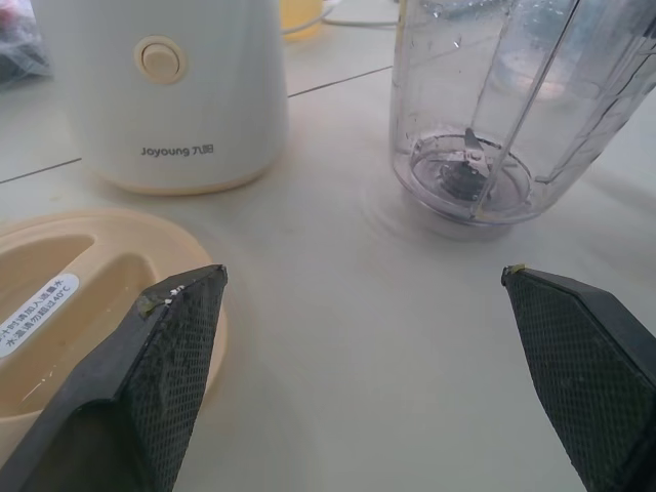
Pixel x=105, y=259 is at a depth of 17.6 cm.
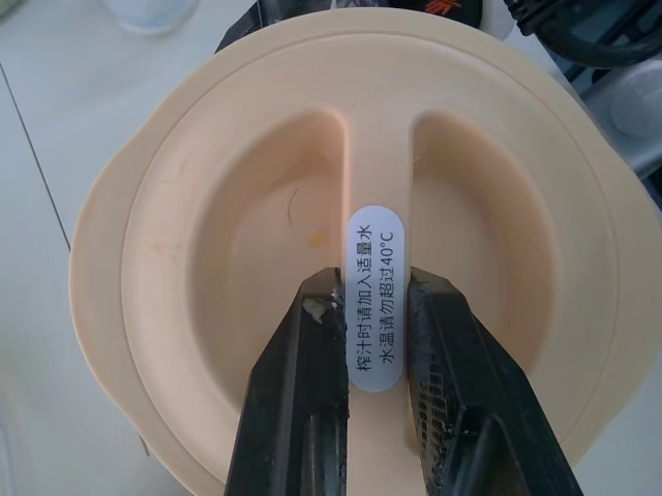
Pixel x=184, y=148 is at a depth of 10.1 cm.
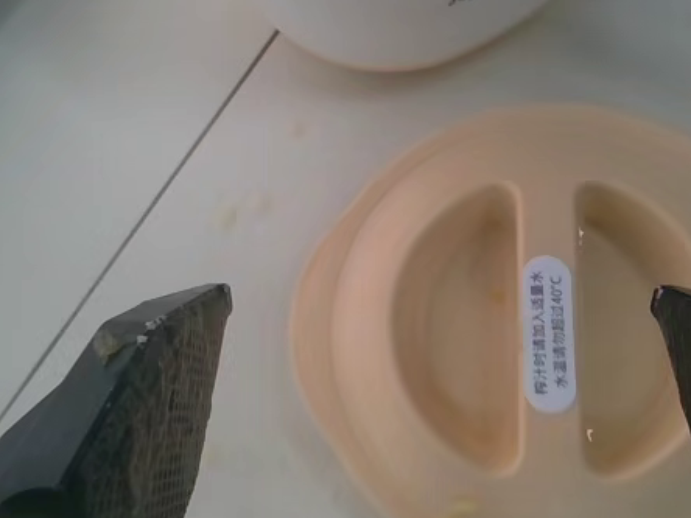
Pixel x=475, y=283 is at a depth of 18.0 cm.
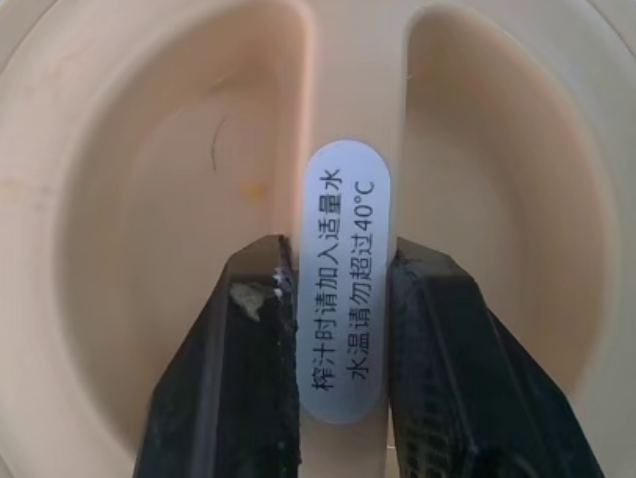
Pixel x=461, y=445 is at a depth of 6.2 cm.
